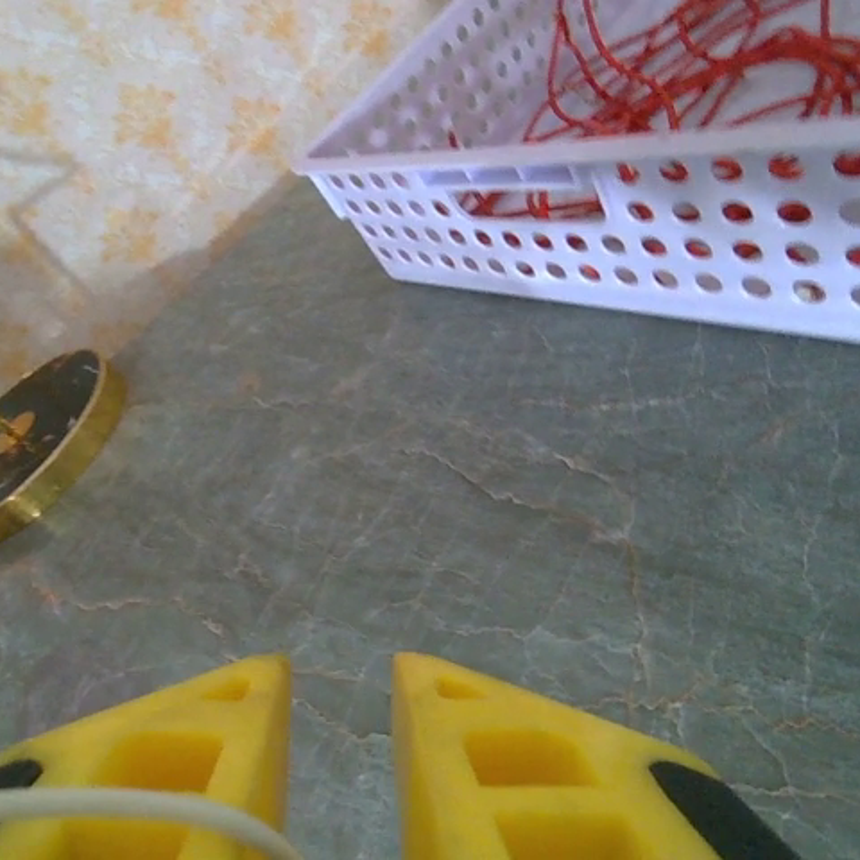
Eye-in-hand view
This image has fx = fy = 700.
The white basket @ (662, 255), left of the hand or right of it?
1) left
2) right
2
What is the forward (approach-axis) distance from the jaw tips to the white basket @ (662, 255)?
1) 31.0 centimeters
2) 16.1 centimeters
2
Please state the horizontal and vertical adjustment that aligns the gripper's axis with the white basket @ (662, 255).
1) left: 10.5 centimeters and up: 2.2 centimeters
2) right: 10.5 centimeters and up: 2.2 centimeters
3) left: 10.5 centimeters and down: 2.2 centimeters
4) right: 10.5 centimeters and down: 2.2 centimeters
2
